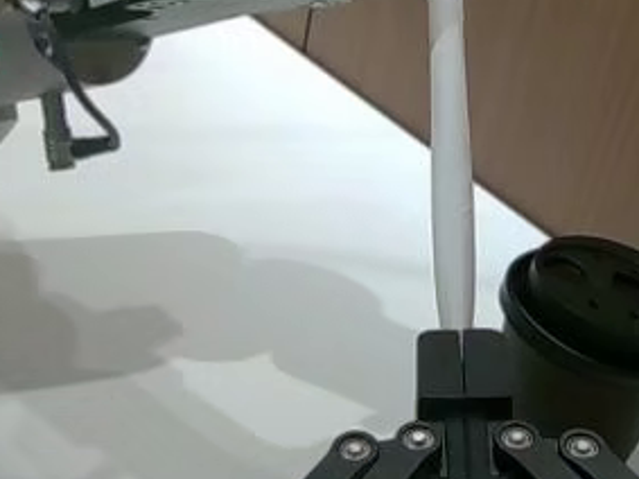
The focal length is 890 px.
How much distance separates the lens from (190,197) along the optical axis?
580mm

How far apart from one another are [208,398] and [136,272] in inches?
4.09

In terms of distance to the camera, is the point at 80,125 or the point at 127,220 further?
the point at 80,125

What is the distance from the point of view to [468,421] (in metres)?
0.15

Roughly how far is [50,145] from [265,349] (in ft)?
0.56

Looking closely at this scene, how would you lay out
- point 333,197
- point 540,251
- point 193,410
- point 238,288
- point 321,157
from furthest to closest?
1. point 321,157
2. point 333,197
3. point 238,288
4. point 193,410
5. point 540,251

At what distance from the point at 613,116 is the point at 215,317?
0.894 feet

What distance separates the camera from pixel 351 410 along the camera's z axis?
445 mm

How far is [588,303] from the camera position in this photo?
1.186ft

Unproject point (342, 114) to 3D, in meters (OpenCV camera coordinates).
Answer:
(0.019, -0.102, 0.714)

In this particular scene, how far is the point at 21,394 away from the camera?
43.1cm

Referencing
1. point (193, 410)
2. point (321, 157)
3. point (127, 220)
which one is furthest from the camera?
point (321, 157)

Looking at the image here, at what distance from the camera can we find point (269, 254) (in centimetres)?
54.3

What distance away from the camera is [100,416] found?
0.42 metres

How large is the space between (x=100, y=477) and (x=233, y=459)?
0.06 m

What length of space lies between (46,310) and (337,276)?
0.16m

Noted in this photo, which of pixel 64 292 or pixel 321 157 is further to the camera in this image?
pixel 321 157

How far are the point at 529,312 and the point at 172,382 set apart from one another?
0.18 meters

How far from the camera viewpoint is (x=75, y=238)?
0.53 meters

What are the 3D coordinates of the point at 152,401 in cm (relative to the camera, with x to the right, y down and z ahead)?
(-7.7, 7.5, 43.6)

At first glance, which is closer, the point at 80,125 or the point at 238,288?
the point at 238,288

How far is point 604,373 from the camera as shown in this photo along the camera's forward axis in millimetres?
348

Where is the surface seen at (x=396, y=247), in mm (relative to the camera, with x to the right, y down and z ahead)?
(49, 4, 566)
